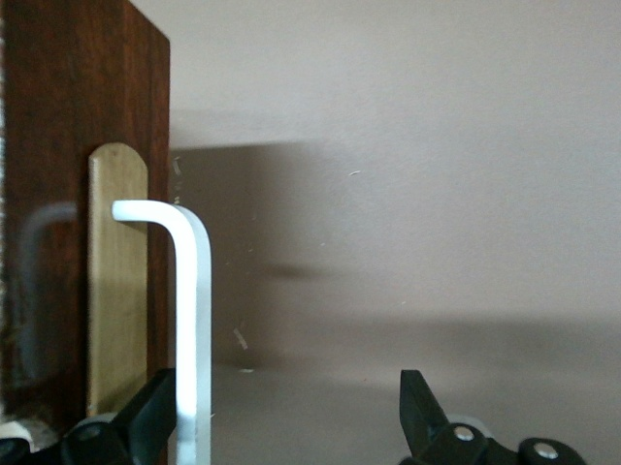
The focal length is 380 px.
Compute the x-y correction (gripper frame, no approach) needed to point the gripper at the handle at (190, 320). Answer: Slide 3.3 centimeters left and 3.5 centimeters up.
